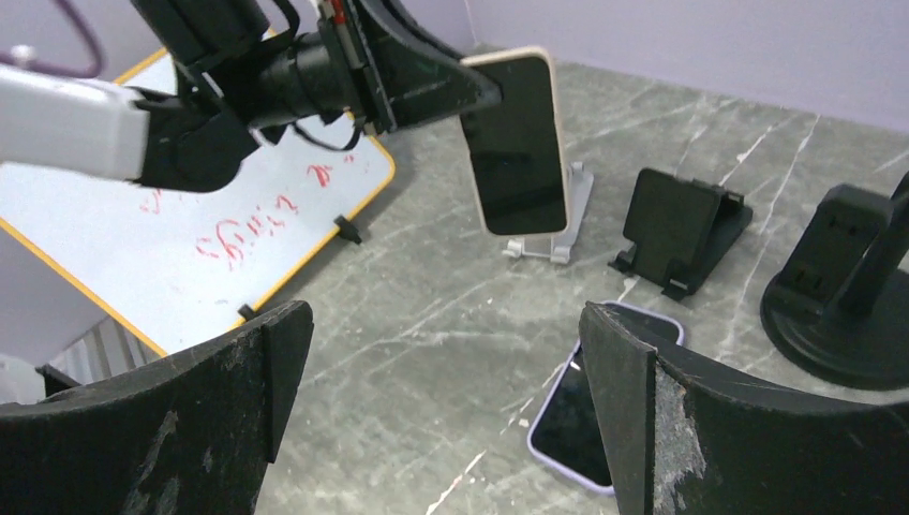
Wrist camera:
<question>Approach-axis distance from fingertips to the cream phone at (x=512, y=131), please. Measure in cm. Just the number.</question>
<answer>21.7</answer>
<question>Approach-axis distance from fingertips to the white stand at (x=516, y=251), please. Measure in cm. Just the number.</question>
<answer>23.2</answer>
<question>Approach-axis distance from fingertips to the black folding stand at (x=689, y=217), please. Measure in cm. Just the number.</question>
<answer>18.0</answer>
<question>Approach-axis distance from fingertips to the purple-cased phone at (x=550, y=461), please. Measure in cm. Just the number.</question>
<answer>2.3</answer>
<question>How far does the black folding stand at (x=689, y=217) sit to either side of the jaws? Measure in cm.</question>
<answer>18.6 to the right</answer>
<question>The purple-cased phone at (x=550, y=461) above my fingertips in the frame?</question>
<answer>no</answer>
